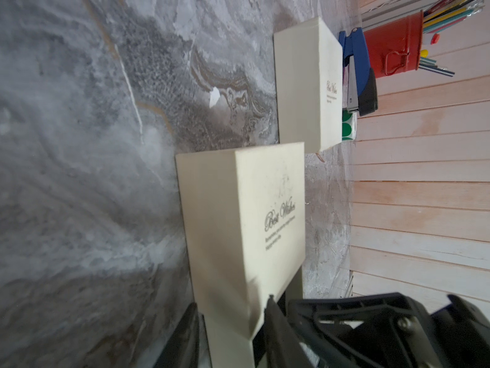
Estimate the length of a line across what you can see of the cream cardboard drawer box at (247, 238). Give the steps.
Physical size ≈ 7.7 cm
Opposite edges: (239, 148), (257, 331)
Size in pixels = √((257 - 239)² + (331 - 148)²) = 184 px
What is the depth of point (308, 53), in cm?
15.6
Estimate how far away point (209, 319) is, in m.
0.108
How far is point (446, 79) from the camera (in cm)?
54.1
